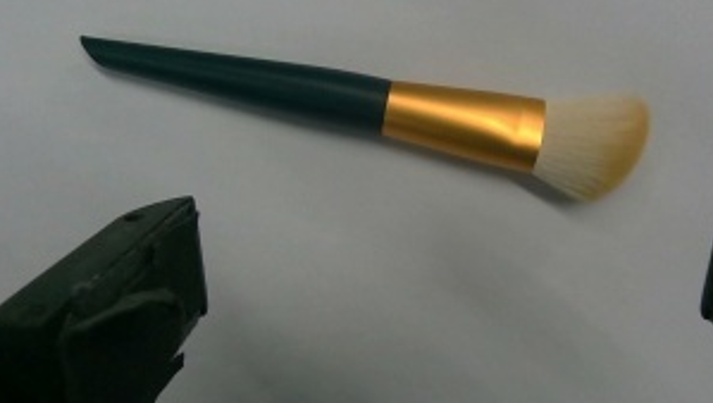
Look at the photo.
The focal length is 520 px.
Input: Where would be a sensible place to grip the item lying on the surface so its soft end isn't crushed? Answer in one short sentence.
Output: Grip it by the handle, away from the soft tip.
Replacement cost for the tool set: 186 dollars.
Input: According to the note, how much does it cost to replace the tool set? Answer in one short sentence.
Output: Replacing the tool set costs 186 dollars.
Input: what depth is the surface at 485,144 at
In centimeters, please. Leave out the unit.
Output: 14.9
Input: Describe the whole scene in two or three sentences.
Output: A makeup brush with a dark green handle, a gold metallic band and cream bristles lies on a plain light grey surface. Dark gripper fingers show at the lower left and the right edge of the view.
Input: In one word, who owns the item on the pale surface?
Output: Unknown
